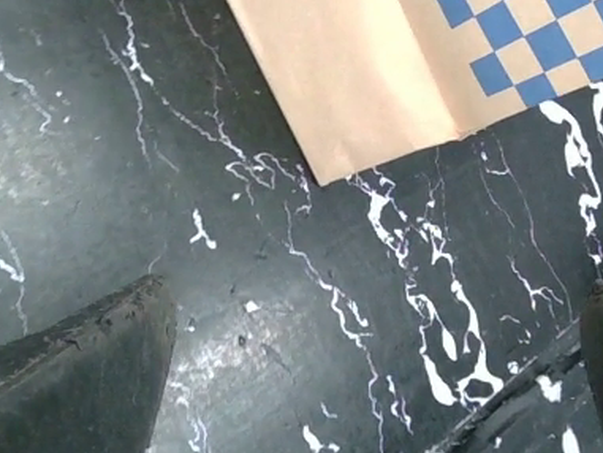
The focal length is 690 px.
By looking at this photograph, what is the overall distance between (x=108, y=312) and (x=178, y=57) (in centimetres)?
16.6

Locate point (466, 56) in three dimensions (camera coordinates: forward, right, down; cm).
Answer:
(20.5, 5.1, -5.2)

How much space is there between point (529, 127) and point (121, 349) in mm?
289

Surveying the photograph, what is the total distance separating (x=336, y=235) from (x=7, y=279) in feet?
0.409

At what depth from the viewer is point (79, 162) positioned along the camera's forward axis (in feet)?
0.809

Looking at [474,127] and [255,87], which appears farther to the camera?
[255,87]

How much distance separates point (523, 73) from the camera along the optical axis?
193mm

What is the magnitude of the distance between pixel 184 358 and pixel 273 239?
5.7 cm

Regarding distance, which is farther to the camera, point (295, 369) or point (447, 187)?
point (447, 187)

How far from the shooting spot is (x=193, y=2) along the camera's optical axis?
274 millimetres

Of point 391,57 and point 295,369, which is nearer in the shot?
point 391,57

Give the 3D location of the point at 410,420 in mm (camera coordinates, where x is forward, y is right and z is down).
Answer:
(298, 49, 85)

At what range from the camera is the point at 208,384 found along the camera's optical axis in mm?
258

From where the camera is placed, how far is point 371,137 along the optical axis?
25.5 centimetres

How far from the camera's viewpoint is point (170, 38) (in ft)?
0.879

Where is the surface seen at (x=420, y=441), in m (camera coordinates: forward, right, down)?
(0.299, 0.053, 0.094)

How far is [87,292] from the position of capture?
0.242m

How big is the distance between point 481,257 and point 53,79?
0.203 metres

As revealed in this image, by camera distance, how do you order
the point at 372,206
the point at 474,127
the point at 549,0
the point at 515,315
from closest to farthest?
the point at 549,0 → the point at 474,127 → the point at 372,206 → the point at 515,315

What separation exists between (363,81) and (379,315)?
105mm

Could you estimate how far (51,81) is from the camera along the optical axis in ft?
0.805

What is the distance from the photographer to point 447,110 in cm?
22.3

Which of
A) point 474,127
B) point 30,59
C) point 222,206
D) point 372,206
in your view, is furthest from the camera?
point 372,206
